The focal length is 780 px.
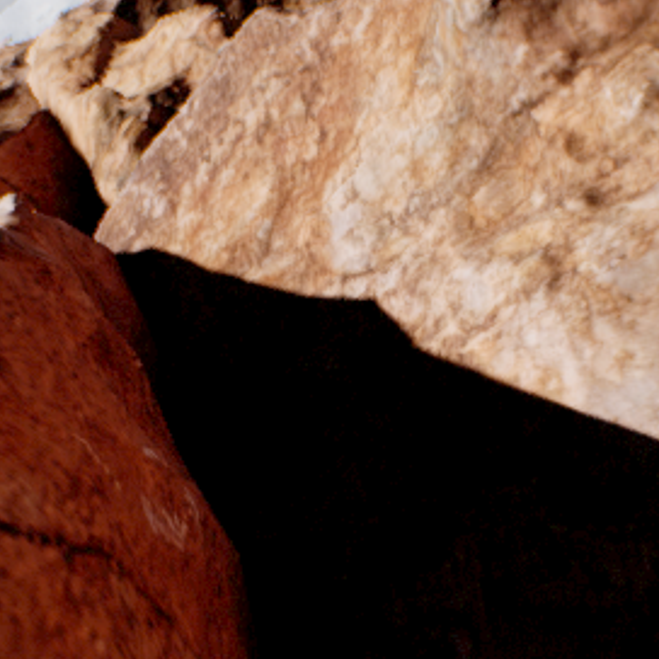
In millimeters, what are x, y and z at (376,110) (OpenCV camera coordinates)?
(1207, -5458, 21057)

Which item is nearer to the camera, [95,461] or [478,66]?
[95,461]

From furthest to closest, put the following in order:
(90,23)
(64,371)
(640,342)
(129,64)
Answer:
(90,23) → (129,64) → (640,342) → (64,371)

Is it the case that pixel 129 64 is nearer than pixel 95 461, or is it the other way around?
pixel 95 461

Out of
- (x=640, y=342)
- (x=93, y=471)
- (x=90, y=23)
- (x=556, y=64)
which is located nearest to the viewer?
(x=93, y=471)

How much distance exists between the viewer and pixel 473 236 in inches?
684

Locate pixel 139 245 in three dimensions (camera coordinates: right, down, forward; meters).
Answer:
(-5.96, -2.43, 24.94)

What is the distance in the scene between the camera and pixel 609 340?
42.3 feet

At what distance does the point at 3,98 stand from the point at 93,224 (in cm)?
1600

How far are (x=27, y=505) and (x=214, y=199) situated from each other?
18380 mm

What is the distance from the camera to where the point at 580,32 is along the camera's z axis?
17.2m

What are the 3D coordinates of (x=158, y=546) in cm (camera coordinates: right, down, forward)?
(-184, 235, 806)

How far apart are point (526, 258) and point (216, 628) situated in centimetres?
957

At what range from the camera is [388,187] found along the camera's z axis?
19708 mm

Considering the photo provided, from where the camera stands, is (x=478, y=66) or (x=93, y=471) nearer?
(x=93, y=471)

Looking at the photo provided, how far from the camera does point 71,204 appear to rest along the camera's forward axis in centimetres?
3727

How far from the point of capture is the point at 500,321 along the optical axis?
14716 millimetres

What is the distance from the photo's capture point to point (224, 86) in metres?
25.1

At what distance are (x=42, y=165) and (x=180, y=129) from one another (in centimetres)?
1340

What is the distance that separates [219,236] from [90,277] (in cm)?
404

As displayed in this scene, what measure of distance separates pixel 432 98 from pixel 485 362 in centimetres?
781

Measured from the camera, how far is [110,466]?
796 centimetres

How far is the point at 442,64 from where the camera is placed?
19386mm
